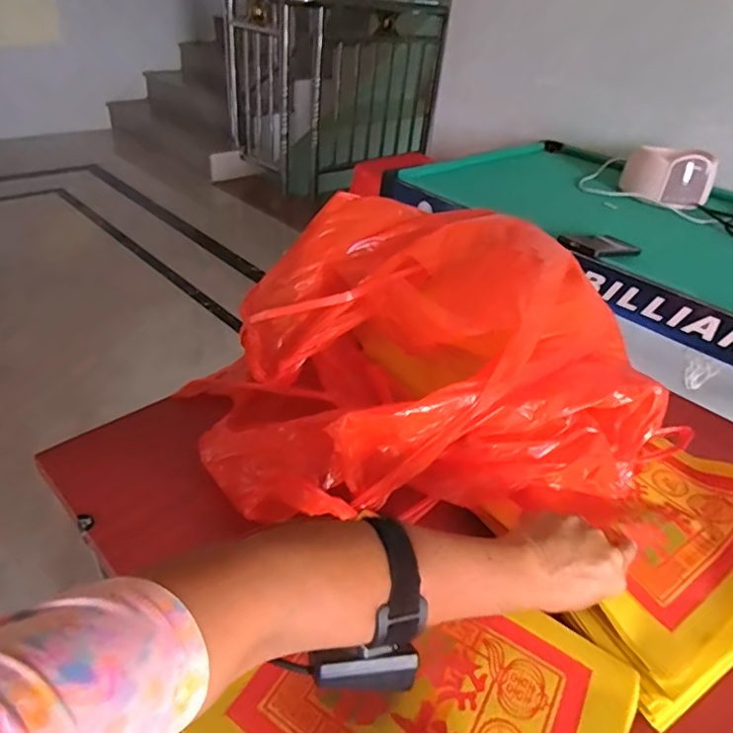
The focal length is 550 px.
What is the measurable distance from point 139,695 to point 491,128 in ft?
5.53

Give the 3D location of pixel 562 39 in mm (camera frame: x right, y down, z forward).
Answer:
(509, -850, 1422)

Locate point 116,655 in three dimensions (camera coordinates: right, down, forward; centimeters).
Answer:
(-10.3, 11.9, 22.5)

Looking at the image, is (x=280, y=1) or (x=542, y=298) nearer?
(x=542, y=298)

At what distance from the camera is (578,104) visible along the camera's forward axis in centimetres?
148.8

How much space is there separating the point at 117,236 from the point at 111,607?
2.21 metres

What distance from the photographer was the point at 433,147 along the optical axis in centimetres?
169.6

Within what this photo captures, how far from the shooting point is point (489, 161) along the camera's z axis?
1309 mm

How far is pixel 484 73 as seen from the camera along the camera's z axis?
5.059ft

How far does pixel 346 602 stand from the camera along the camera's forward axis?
1.011 ft

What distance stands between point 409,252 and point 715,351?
458 mm

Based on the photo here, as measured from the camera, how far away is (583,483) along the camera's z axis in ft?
1.73

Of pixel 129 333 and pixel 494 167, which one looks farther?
pixel 129 333

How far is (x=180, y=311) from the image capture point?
1705 mm

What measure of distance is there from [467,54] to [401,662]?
63.17 inches

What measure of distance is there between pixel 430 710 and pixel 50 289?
1.74 m

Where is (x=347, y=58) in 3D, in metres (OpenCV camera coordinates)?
(-0.089, -1.429, 2.545)

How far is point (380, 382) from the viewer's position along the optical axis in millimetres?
618

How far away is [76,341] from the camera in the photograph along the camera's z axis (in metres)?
1.57

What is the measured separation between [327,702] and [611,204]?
1.09m

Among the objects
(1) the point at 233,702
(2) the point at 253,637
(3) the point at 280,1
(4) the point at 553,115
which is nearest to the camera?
(2) the point at 253,637

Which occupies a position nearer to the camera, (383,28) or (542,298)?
(542,298)

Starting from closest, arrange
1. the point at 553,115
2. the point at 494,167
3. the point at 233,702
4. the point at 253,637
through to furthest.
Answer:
1. the point at 253,637
2. the point at 233,702
3. the point at 494,167
4. the point at 553,115
